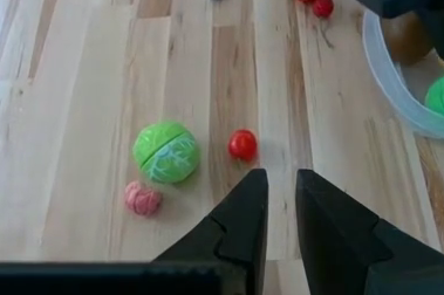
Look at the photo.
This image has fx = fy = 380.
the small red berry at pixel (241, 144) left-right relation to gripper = Left.
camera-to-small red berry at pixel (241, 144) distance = 30.1 centimeters.
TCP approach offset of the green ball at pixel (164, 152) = 15.8 centimeters.
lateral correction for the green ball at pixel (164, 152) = Left.
